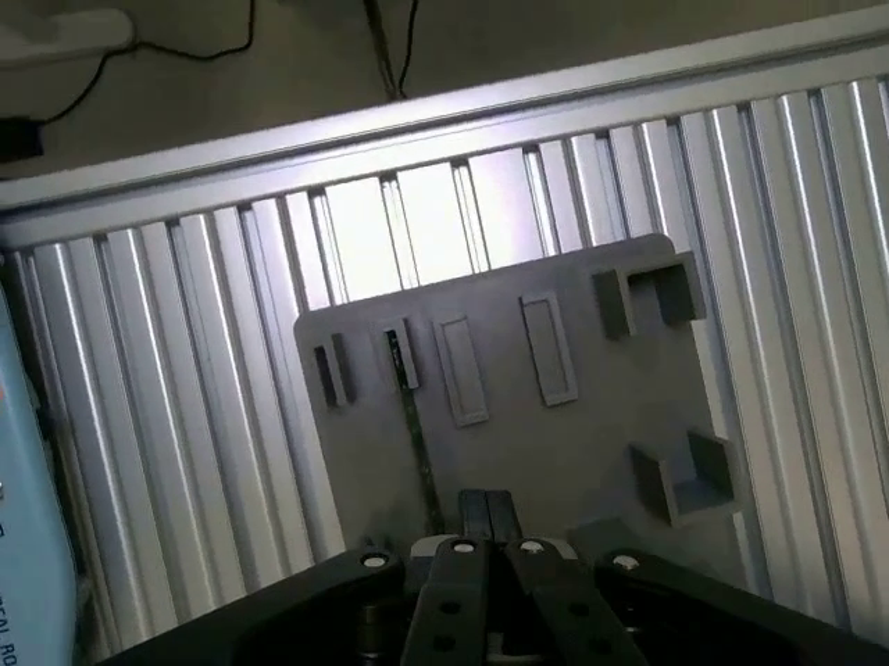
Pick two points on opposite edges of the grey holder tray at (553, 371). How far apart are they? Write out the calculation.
Actual span ≈ 20.5 cm
Opposite edges: (332, 482), (706, 405)
Apparent span = √((706 - 332)² + (482 - 405)²) = 382 px
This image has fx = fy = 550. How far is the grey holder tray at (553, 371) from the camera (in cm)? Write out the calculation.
Depth = focal length · actual span / apparent span = 550 · 20.5 / 382 = 29.5 cm
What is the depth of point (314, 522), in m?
0.30
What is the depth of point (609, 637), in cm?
7.6
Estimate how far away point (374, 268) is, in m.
0.30
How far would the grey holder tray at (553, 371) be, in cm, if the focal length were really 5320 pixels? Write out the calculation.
Depth = focal length · actual span / apparent span = 5320 · 20.5 / 382 = 285.5 cm
